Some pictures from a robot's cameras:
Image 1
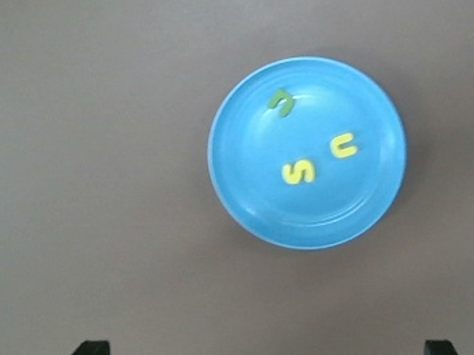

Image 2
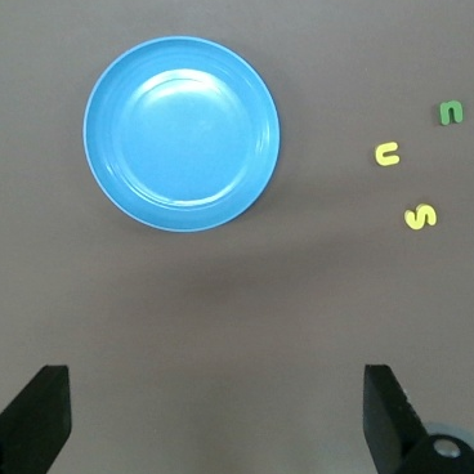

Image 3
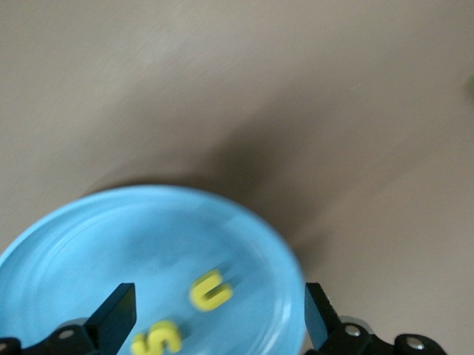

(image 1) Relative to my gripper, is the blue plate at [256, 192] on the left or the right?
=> Left.
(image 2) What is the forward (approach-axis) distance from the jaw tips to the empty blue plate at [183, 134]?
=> Roughly 14.4 inches.
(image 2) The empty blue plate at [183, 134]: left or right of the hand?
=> Left.
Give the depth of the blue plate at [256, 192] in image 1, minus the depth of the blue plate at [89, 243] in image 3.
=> 15.1 inches.
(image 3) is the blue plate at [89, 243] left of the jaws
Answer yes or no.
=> Yes.
